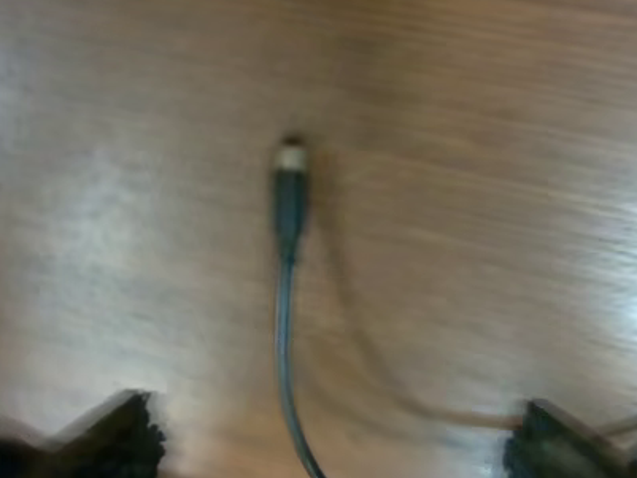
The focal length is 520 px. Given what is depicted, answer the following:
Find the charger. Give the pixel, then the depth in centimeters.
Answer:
(293, 208), 14.3 centimeters

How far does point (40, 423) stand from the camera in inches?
10.15

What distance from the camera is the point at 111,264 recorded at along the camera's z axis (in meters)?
0.183

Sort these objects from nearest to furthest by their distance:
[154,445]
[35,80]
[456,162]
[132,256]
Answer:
[154,445] → [456,162] → [35,80] → [132,256]

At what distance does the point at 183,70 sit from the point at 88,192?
2.27 inches

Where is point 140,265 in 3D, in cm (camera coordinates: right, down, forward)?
(-6.1, 0.9, 17.9)

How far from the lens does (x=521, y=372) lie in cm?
16.1

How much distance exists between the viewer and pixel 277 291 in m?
0.169

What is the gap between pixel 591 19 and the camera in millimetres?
104

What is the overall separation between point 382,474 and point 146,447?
14.2 centimetres

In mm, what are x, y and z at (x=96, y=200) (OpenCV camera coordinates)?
(-71, -12, 169)

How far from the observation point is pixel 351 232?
5.87 inches

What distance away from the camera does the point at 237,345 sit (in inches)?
7.42

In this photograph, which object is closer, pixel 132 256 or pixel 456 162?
pixel 456 162

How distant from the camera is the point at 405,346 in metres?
0.168

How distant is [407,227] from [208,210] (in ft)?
0.198

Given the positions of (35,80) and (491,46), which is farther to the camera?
(35,80)

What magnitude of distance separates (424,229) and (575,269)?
0.137ft
